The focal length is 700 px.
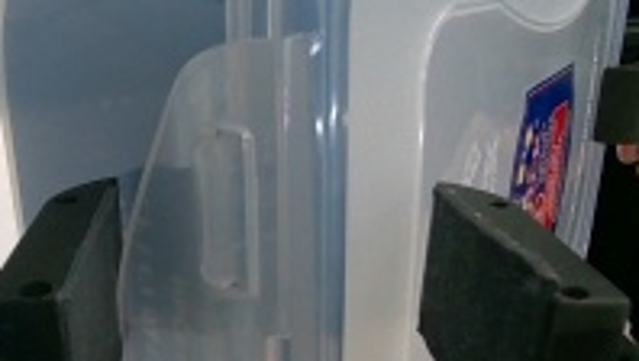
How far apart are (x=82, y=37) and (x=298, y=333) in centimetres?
6.3

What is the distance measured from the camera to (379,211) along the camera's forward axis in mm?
120

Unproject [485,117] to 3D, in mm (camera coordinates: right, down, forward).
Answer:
(40, -15, 180)

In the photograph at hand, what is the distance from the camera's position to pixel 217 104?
9.9 cm

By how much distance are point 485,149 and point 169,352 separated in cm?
10.0

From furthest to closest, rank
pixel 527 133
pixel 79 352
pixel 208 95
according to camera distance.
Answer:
pixel 527 133 → pixel 208 95 → pixel 79 352

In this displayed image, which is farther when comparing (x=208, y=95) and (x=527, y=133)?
(x=527, y=133)

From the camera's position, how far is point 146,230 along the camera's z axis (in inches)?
4.56

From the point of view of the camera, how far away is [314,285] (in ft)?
0.322

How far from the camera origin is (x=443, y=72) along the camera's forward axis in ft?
0.484

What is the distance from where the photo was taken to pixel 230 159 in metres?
0.100

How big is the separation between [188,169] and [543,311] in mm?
53

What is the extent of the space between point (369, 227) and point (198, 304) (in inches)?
1.20

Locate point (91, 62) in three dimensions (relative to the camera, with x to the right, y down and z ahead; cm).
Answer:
(-4.0, -2.0, 12.0)

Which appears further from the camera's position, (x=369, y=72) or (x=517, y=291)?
(x=369, y=72)

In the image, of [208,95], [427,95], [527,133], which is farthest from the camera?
[527,133]

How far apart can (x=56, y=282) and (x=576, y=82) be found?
7.56 inches

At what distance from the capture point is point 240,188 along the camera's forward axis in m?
0.100

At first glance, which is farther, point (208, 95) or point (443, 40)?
point (443, 40)

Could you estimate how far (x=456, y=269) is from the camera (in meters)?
0.103

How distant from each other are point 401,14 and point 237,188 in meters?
0.041

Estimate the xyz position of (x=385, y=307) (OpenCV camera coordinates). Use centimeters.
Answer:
(1.2, 2.4, 13.3)

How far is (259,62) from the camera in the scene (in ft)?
0.311
